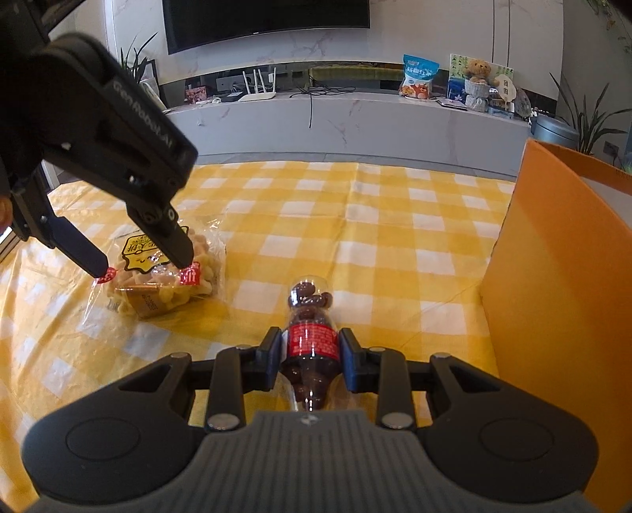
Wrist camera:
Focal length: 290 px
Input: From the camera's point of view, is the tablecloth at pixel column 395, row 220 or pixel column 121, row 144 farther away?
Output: The tablecloth at pixel column 395, row 220.
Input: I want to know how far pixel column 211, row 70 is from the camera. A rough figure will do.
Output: 148 centimeters.
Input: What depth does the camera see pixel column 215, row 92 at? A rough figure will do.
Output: 158 centimeters.
